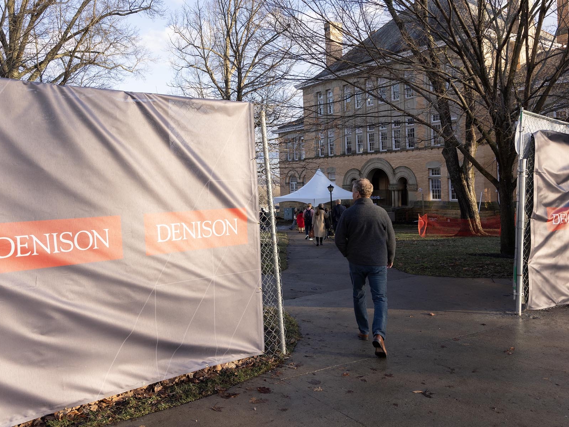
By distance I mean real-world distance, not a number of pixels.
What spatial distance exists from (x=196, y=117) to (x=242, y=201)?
904 millimetres

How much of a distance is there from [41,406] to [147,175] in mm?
1909

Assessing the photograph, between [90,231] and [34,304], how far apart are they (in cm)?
66

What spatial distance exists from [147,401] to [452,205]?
118 ft

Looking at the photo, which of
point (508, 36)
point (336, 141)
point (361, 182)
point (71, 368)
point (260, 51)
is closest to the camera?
point (71, 368)

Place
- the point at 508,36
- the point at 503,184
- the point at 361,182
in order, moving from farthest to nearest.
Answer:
the point at 503,184 → the point at 508,36 → the point at 361,182

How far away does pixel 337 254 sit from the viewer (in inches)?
607

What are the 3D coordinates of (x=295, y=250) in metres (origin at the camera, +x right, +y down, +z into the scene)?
(0.37, 1.28, 17.31)

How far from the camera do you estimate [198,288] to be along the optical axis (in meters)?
4.38

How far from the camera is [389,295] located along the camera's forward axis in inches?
325

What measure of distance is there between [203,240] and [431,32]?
718 centimetres

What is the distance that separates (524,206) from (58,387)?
5760 millimetres

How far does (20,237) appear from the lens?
11.3 feet

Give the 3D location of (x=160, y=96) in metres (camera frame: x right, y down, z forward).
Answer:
(-1.06, -1.00, 4.19)

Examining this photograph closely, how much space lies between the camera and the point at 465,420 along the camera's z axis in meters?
3.74

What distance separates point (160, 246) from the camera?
13.5ft

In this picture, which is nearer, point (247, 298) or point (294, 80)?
point (247, 298)

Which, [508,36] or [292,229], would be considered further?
[292,229]

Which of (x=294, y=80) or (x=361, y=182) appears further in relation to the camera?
(x=294, y=80)

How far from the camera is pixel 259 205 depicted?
502 cm

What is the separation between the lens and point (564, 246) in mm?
7350

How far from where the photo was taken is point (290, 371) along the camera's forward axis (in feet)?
15.5

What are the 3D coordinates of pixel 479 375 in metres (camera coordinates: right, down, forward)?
(1.78, 1.48, 4.62)
